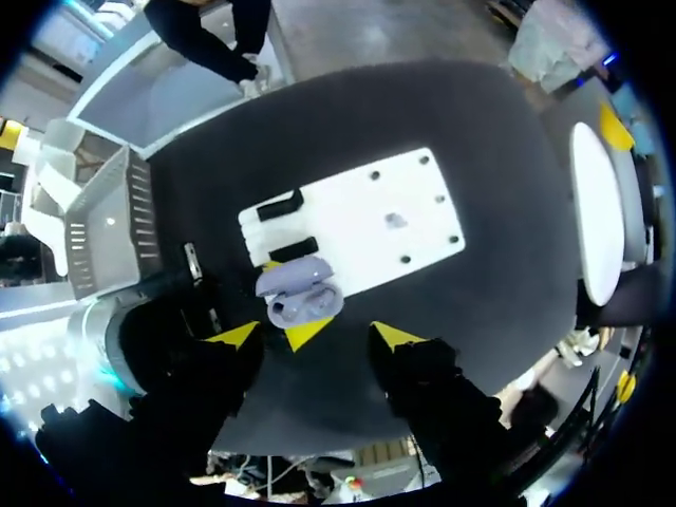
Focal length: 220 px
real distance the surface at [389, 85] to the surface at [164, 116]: 150 centimeters
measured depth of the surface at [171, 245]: 31 centimeters
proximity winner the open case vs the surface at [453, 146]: The open case
